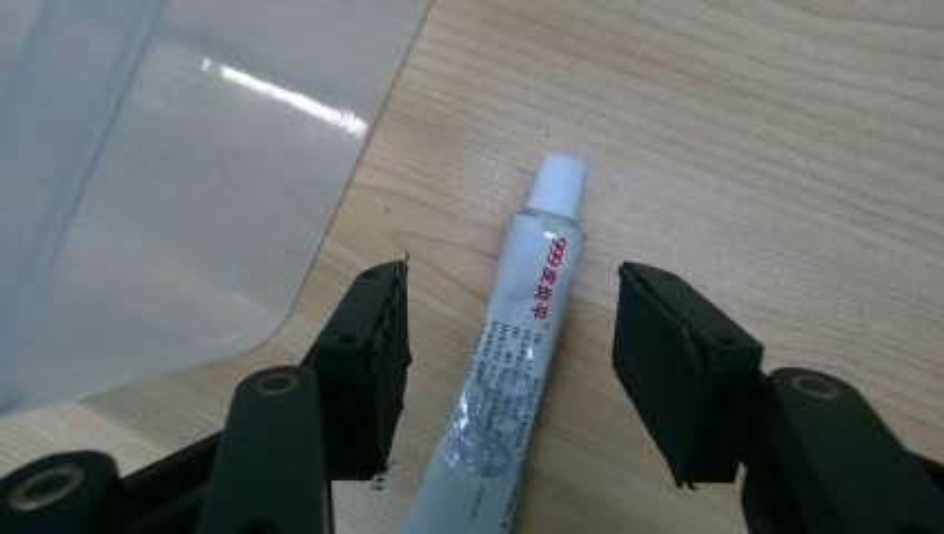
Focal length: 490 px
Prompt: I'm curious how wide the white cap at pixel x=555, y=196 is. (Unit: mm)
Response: 13 mm

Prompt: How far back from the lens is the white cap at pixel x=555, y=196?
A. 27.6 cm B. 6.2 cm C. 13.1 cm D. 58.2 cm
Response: C

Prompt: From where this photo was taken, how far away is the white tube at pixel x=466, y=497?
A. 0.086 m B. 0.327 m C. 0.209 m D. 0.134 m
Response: D

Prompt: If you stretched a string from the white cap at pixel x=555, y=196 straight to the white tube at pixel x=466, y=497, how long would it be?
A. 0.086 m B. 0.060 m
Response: A

